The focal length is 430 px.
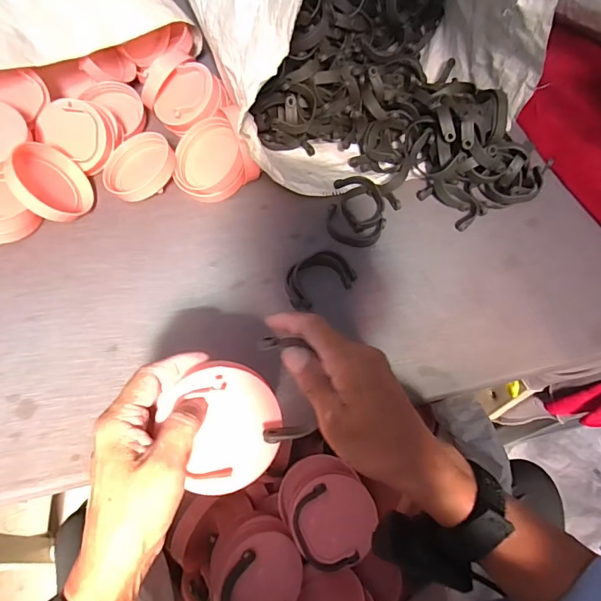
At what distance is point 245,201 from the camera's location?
57.8cm

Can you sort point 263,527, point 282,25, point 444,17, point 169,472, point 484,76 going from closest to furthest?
1. point 169,472
2. point 282,25
3. point 263,527
4. point 484,76
5. point 444,17

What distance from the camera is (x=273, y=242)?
1.780 ft

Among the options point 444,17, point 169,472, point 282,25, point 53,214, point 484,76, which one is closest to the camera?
point 169,472

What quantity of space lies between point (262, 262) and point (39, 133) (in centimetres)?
34.7

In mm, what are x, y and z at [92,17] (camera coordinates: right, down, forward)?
(-285, -388, 584)

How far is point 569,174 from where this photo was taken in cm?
63.0

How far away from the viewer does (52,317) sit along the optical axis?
0.475 m

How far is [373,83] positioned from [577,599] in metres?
0.616

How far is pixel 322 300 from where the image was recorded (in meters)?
0.490

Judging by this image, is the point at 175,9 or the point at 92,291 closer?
the point at 92,291

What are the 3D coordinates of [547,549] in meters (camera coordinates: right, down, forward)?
(0.154, 0.156, 0.267)

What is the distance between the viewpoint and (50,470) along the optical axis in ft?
1.270

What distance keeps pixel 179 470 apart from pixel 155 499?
2.0 centimetres

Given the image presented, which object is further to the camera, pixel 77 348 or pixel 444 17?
pixel 444 17

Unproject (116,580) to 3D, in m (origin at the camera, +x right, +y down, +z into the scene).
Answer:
(-0.107, 0.163, 0.248)

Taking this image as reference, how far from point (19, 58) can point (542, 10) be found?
63.1 cm

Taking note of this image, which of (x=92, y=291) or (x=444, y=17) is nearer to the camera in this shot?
(x=92, y=291)

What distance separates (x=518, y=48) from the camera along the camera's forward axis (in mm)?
544

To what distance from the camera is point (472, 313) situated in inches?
19.78

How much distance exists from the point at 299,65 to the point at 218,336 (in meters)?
0.377

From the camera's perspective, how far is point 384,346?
0.473m

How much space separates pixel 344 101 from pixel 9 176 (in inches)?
17.27
